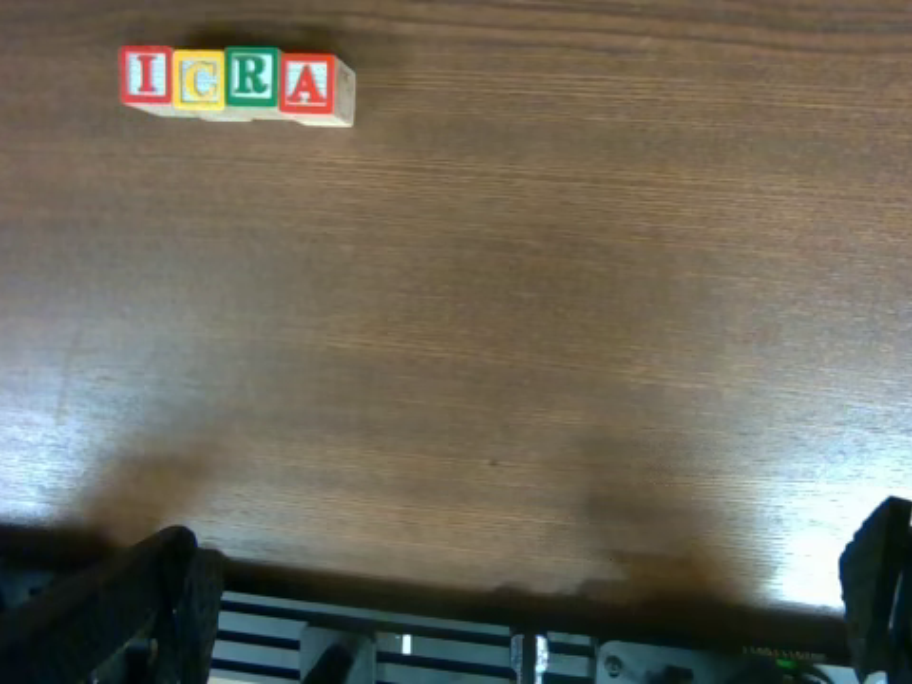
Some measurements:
Moving straight along its axis, the tool tip reaches the level of the yellow block after 284 mm.
For a straight-on approach to the cube located at 253,63, shift the end effector 133 mm to the left and 70 mm up.
Along the gripper's pointing direction, the cube located at 253,63 lies ahead of the fingertips by 280 mm.
For alignment with the yellow block, the direction of travel is left.
